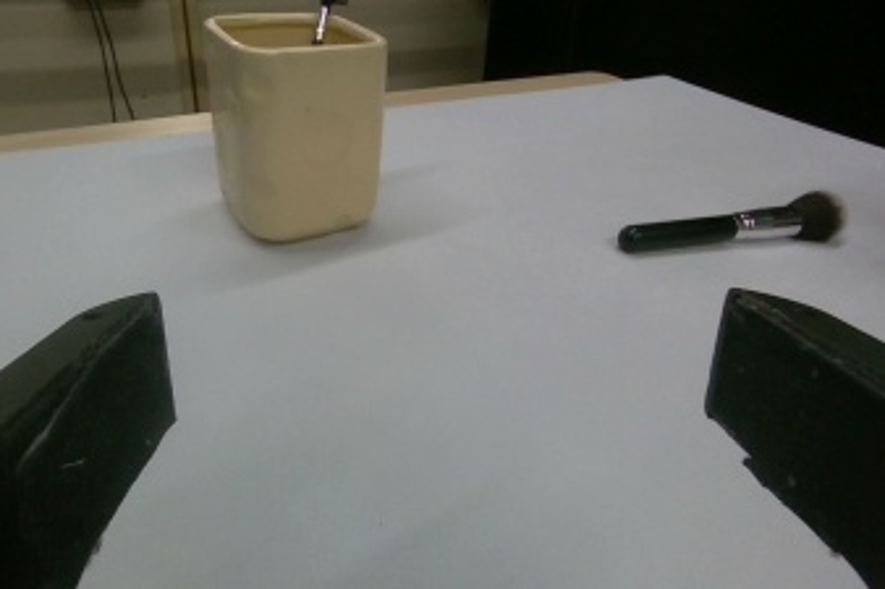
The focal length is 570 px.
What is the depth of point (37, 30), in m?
1.211
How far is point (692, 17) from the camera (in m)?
1.178
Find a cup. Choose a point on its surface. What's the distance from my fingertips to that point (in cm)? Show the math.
Where the fingertips would meet: at (432, 311), depth ≈ 11.4 cm
Cup: at (297, 121), depth ≈ 28.3 cm
Ahead = object depth - fingertip depth = 28.3 - 11.4 = 16.9 cm
Right of the fingertips ≈ -5.3 cm
Down from the fingertips ≈ -8.4 cm
Distance = sqrt(ahead^2 + right^2 + down^2) = sqrt(16.9^2 + (-5.3)^2 + (-8.4)^2) = 19.6 cm
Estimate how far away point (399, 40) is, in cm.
173.0
